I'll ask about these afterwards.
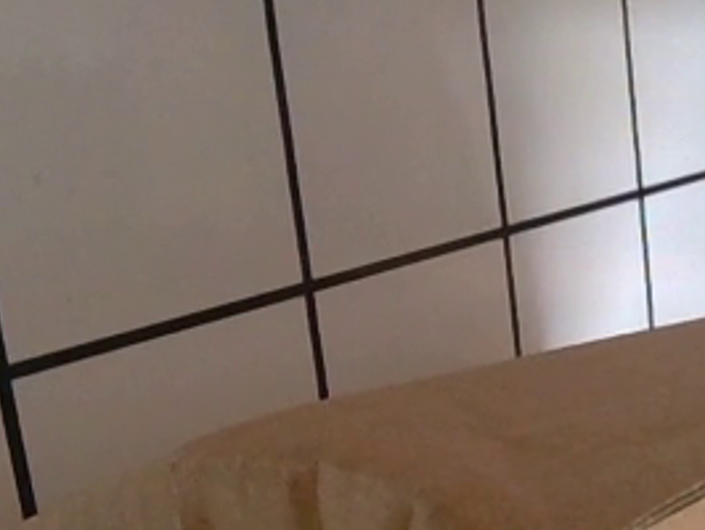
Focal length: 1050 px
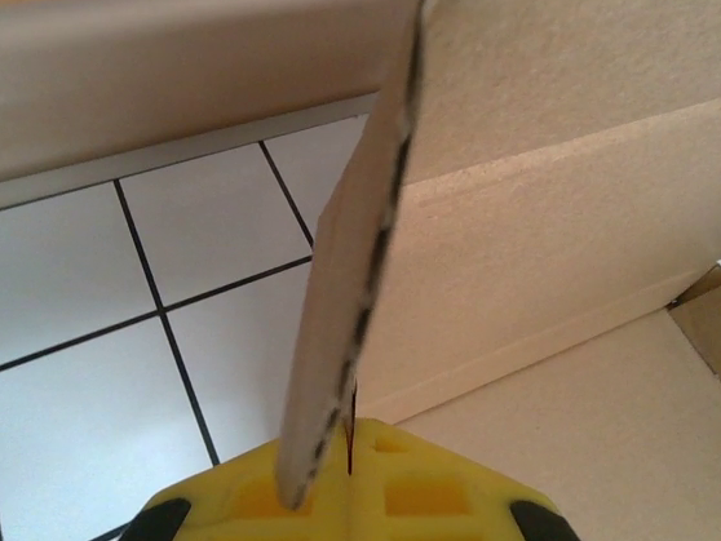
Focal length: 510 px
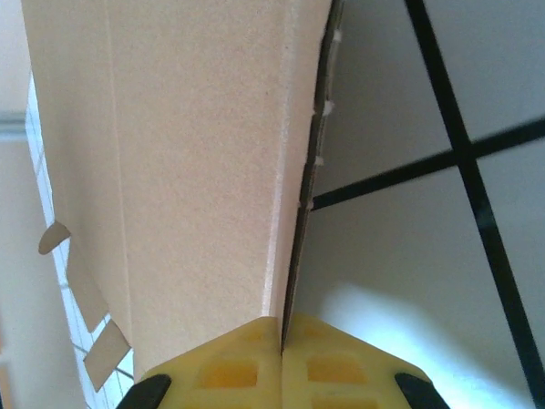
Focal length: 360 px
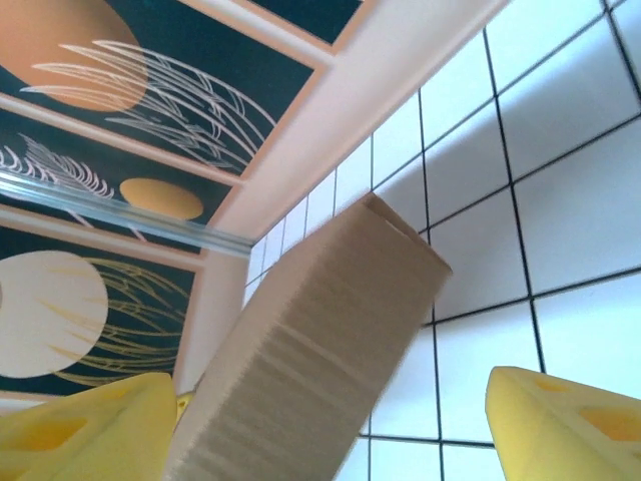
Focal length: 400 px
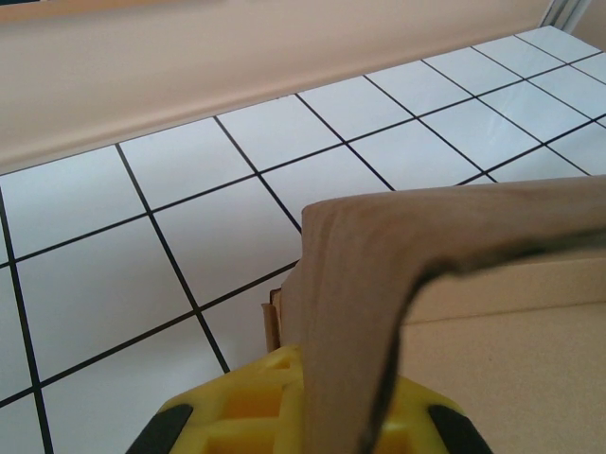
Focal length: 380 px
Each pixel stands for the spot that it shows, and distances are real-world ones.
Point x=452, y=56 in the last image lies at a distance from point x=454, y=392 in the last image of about 470 mm.
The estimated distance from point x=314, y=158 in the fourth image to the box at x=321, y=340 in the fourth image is 571 mm.
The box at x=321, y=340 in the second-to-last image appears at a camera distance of 156 mm.
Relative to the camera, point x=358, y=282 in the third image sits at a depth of 105 mm.
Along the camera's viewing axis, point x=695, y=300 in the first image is 494 mm out.
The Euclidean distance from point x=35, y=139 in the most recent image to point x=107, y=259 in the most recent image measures 161 mm.
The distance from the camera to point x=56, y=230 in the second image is 298 mm.
